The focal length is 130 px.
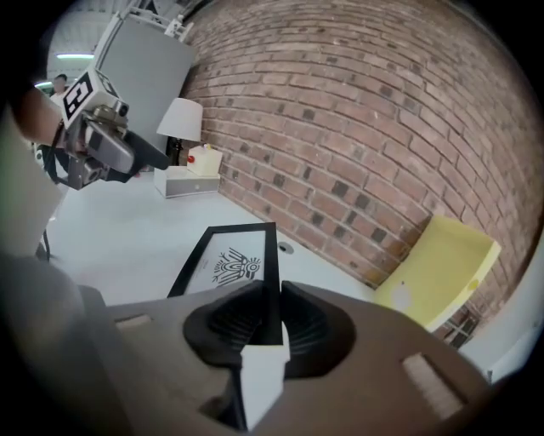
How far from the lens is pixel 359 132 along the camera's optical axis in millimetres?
286

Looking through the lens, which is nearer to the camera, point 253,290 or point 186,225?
point 253,290

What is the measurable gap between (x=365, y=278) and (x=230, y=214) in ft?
1.774

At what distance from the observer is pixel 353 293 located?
324 mm

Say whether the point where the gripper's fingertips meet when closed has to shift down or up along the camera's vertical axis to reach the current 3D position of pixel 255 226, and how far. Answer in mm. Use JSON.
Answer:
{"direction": "up", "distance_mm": 43}

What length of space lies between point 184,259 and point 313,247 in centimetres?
38.7

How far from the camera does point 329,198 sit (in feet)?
1.240

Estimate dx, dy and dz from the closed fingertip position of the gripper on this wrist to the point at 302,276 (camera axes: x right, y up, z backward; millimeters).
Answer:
(84, -100, -217)

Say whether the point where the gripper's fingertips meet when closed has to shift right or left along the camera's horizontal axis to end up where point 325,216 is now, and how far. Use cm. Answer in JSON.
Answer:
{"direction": "right", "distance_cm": 17.7}

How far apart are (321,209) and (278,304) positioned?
1.123ft

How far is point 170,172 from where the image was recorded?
0.374m

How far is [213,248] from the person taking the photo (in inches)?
5.88

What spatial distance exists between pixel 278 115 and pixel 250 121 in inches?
4.63

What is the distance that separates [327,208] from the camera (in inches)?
15.24

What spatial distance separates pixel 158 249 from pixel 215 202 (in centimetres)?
29.7

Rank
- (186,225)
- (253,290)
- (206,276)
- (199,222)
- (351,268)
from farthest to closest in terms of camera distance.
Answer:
1. (351,268)
2. (199,222)
3. (186,225)
4. (206,276)
5. (253,290)

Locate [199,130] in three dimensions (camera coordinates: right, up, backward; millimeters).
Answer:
(-347, 416, -484)

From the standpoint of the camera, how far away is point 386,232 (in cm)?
31.9

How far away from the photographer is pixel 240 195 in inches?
20.72

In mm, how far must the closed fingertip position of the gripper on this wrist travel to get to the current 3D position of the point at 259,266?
30

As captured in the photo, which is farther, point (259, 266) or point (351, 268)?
point (351, 268)

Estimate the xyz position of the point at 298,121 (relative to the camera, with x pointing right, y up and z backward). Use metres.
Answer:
(0.082, 0.316, -0.352)

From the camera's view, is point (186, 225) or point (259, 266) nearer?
point (259, 266)

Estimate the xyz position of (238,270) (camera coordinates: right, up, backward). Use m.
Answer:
(-0.038, -0.056, -0.133)

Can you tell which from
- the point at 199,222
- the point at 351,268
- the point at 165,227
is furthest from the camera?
the point at 351,268

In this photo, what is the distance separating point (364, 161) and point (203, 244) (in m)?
0.431

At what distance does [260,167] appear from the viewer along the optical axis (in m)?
0.453
